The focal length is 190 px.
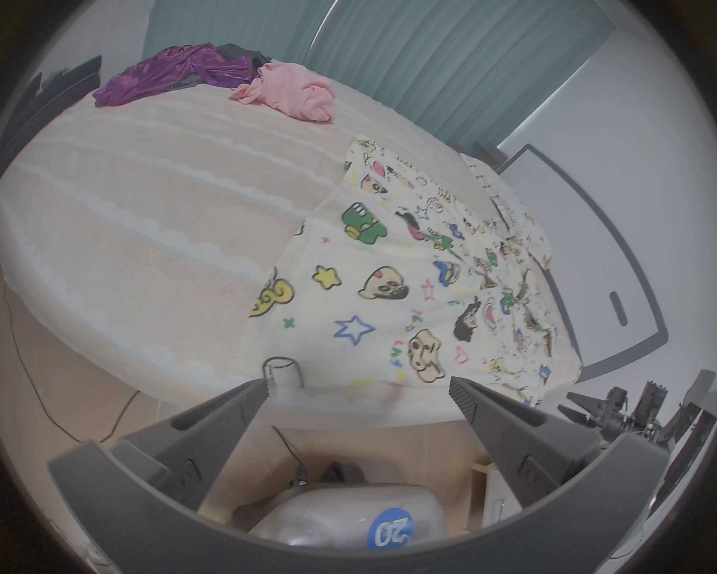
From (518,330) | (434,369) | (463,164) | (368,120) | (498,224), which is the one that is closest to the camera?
(434,369)

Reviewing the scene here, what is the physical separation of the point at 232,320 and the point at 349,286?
0.089 meters

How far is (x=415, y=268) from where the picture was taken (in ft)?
0.629

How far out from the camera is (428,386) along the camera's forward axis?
156mm

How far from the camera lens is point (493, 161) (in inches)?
45.75

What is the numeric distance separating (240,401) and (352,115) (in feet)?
2.132

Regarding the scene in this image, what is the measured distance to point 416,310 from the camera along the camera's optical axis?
17.7 centimetres

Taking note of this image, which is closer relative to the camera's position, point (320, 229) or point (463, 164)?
point (320, 229)

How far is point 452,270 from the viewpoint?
223 millimetres

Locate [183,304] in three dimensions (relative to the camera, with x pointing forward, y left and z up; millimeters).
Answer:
(96, 109, -11)

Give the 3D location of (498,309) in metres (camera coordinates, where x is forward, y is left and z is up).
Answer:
(0.259, -0.220, -0.034)

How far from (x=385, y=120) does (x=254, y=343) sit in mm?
845

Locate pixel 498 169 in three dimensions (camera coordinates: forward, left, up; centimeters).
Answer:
(113.9, -109.1, 90.3)

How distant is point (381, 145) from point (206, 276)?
0.454 m

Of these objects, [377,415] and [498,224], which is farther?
[498,224]

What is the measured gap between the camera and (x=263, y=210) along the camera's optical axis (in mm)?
155

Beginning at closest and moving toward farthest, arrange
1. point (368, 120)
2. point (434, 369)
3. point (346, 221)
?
1. point (434, 369)
2. point (346, 221)
3. point (368, 120)

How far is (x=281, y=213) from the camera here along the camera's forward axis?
16.3 centimetres

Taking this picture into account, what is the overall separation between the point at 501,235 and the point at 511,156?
4.294 feet

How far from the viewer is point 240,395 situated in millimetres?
70

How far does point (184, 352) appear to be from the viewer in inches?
3.46

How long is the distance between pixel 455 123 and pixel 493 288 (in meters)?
1.702

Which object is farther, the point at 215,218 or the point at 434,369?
the point at 434,369
